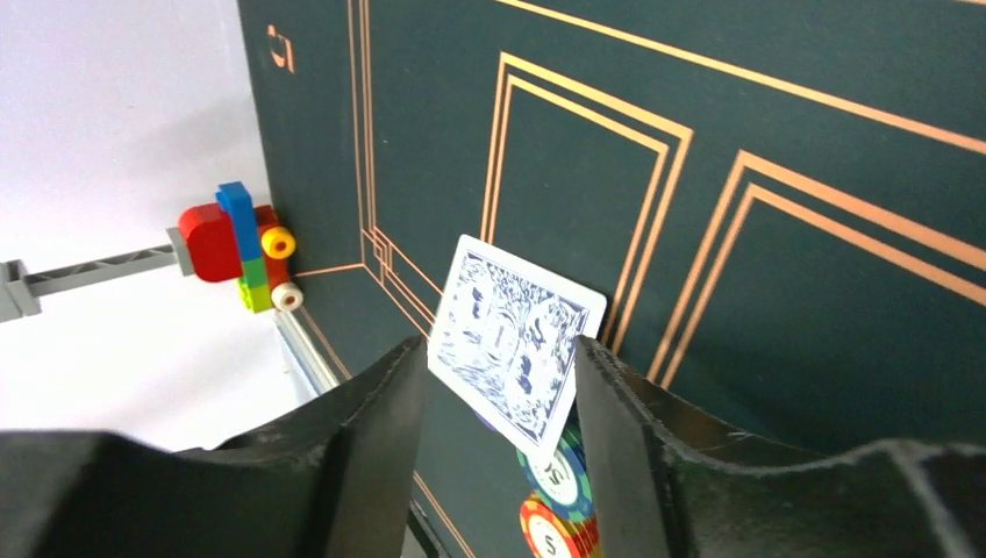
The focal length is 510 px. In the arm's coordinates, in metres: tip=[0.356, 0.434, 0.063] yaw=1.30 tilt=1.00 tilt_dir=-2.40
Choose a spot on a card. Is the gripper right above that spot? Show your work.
Card: at (515, 313)
Where the gripper would land: (600, 334)
Offset right in the picture ≈ -0.035 m
Offset up in the picture ≈ -0.001 m
Picture right, in the arm's axes = (cos(yaw), sin(yaw)) = (cos(1.30), sin(1.30)) = (0.267, 0.964)
Picture up, in the arm's axes = (-sin(yaw), cos(yaw)) = (-0.964, 0.267)
Move = offset right × picture right + offset up × picture up = -0.035 × (0.267, 0.964) + (-0.001) × (-0.964, 0.267) = (-0.008, -0.034) m
Goal = tip + move = (0.356, 0.434) + (-0.008, -0.034) = (0.348, 0.400) m
Length of the move = √((-0.008)² + (-0.034)²) = 0.035 m
Lined up (within 0.02 m)? 0.035 ≥ 0.02, so no
